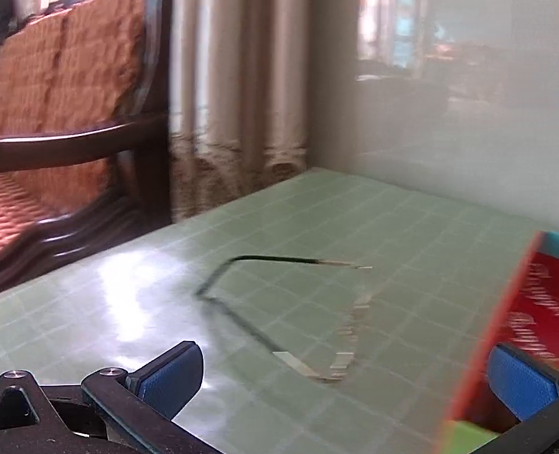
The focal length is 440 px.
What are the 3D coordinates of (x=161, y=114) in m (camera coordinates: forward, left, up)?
(0.733, 0.212, 0.196)

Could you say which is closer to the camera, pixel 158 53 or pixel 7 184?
pixel 158 53

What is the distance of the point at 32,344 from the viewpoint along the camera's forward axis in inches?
10.61

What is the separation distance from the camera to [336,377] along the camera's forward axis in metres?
0.250

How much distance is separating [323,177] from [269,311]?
335 mm

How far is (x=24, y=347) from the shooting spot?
0.266 meters

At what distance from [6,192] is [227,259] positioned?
41.79 inches

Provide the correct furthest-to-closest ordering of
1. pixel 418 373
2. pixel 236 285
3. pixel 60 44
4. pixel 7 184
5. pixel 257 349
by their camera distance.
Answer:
pixel 7 184, pixel 60 44, pixel 236 285, pixel 257 349, pixel 418 373

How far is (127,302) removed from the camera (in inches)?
12.72

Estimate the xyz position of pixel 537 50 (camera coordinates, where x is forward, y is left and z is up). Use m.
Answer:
(0.444, -0.313, 0.227)

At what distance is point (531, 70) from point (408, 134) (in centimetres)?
20.4

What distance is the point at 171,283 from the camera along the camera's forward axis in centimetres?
34.9

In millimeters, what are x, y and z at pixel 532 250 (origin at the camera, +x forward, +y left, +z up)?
(274, -179, -16)

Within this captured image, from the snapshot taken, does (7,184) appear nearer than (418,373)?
No

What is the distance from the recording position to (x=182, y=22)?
603 millimetres

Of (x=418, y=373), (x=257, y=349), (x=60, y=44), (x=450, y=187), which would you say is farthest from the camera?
(x=60, y=44)

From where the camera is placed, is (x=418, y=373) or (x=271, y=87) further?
(x=271, y=87)

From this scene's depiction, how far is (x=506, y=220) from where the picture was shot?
47.8 cm

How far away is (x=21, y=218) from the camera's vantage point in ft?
2.934

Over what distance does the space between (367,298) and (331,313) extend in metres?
0.037

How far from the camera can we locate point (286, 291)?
1.118ft

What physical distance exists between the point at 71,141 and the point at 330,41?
1.418 feet

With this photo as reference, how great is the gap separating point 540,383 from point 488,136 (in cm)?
50.6
